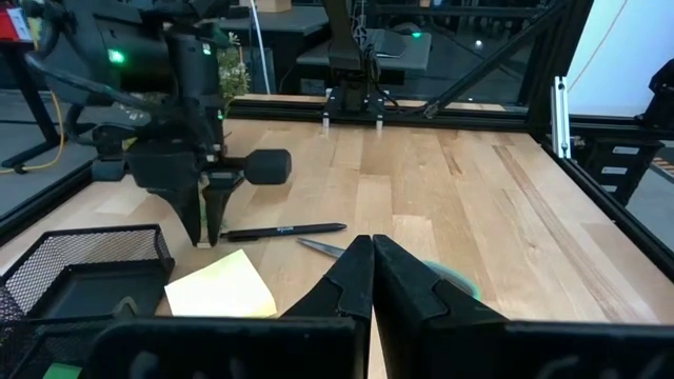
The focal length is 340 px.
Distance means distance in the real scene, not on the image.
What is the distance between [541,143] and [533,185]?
0.182 m

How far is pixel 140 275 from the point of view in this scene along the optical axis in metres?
0.337

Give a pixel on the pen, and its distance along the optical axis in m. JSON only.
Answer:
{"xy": [284, 228], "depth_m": 0.394}

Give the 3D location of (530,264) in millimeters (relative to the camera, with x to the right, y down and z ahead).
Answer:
(202, 77, 361)

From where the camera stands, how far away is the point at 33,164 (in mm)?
2156

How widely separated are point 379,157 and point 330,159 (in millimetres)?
83

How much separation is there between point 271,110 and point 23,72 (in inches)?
98.69

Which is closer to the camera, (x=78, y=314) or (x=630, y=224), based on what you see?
(x=78, y=314)

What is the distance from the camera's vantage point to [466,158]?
0.577 m

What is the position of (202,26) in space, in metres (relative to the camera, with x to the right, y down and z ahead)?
(-0.118, -0.142, 0.290)

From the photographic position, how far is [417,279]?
73mm

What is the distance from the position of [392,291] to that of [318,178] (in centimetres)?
43.7

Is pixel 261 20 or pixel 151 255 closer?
pixel 151 255

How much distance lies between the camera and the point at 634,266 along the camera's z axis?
36.2cm

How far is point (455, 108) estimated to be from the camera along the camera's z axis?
0.707 m

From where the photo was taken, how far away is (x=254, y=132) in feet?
2.146

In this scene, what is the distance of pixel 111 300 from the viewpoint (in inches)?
12.20

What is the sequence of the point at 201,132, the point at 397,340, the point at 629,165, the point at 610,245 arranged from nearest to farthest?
the point at 397,340 → the point at 201,132 → the point at 610,245 → the point at 629,165
